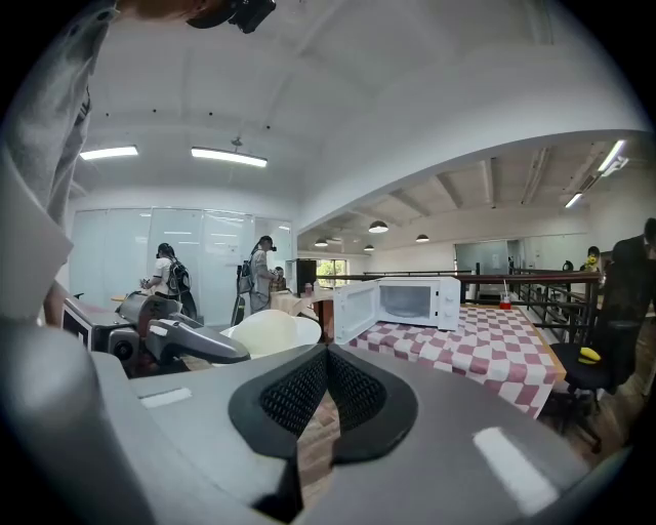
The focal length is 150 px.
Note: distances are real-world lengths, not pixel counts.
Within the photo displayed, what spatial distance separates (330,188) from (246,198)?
1953 mm

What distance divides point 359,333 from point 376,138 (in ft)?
8.45

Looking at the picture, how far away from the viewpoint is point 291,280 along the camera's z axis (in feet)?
6.73

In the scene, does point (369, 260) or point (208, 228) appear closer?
point (208, 228)

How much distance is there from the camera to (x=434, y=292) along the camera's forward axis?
28.27 inches

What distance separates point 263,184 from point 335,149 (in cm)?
185.7

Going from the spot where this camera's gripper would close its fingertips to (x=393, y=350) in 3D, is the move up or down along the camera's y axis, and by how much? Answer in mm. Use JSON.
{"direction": "down", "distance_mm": 333}

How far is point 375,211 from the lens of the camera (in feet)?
15.76

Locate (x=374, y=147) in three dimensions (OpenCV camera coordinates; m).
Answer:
(0.705, -1.751, 1.944)

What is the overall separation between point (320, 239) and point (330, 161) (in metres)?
2.98

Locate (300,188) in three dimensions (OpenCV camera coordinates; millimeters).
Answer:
(-701, -2003, 3810)

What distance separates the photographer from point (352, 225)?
5.61 m

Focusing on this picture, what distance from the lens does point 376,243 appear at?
5.74m

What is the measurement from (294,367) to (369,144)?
9.194ft

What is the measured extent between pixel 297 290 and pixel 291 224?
2465 mm

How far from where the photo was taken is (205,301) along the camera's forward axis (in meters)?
2.72

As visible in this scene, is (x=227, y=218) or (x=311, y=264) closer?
(x=311, y=264)

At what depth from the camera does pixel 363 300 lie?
771 millimetres

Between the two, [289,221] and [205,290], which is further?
[289,221]

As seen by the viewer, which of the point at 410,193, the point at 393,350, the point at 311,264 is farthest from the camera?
the point at 410,193

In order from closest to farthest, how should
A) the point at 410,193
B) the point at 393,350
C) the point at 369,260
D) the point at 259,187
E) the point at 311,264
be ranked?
the point at 393,350, the point at 311,264, the point at 259,187, the point at 410,193, the point at 369,260

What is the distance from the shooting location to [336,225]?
5484 mm

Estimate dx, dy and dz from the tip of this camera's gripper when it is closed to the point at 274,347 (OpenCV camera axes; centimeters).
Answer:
(-5.5, 4.4, 5.7)

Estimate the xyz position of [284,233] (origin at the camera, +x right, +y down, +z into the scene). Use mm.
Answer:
(-1104, -793, 3855)

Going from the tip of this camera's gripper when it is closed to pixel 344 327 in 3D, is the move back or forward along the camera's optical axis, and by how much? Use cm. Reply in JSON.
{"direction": "forward", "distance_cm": 51.1}

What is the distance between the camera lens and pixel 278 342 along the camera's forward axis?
17.0cm

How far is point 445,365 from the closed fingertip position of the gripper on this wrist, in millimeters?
636
